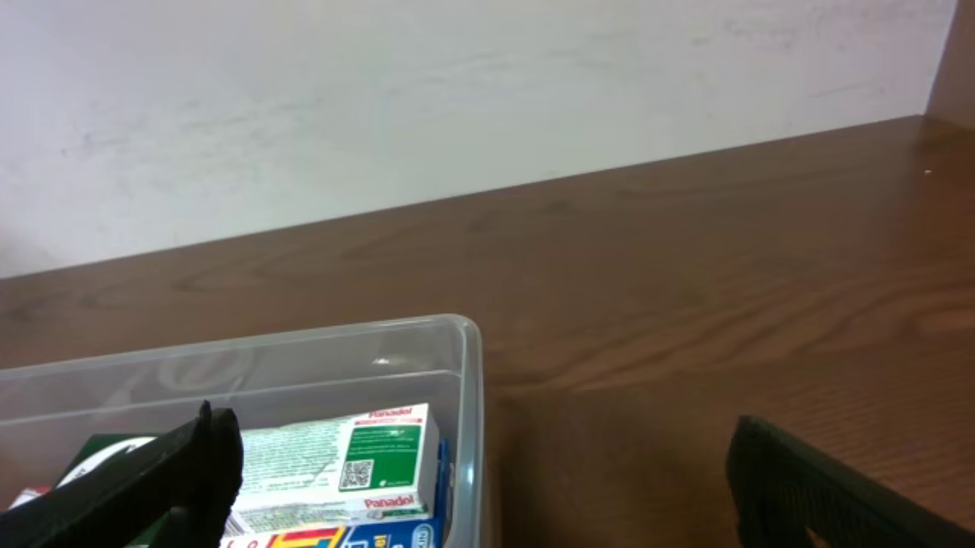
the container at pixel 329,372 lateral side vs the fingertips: left
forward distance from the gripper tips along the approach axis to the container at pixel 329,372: 147 mm
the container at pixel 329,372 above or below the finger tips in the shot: above
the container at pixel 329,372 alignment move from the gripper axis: left by 83 mm, down by 88 mm
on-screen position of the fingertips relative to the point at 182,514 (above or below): above
